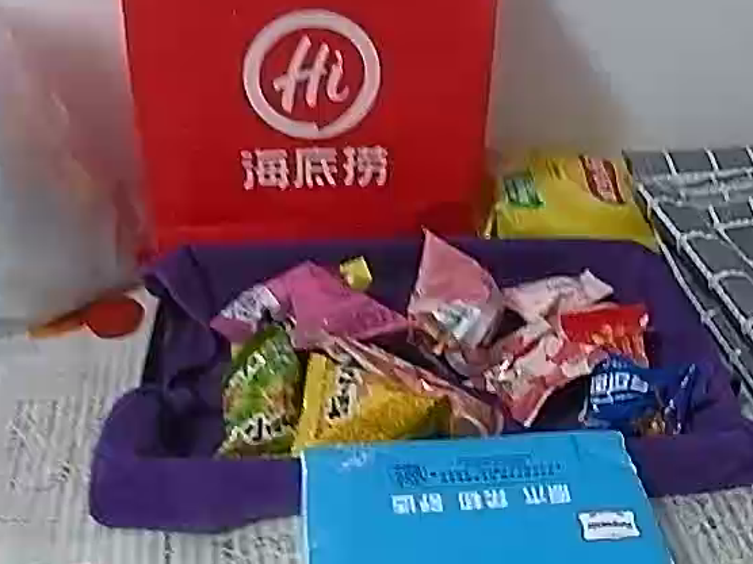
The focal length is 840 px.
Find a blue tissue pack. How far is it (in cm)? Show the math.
Pixel: (432, 545)
Edge pixels: (303, 555), (657, 526)
Size in the image = sqrt((657 - 303)**2 + (555 - 526)**2) = 355 px
Physical size ~ 15.3 cm
Depth = focal length * physical size / size in the image = 840 * 15.3 / 355 = 36.2 cm
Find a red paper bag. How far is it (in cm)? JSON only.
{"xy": [312, 27], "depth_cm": 46.5}
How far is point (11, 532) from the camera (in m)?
0.39
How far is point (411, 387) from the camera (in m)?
0.42
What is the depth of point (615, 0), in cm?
61.4
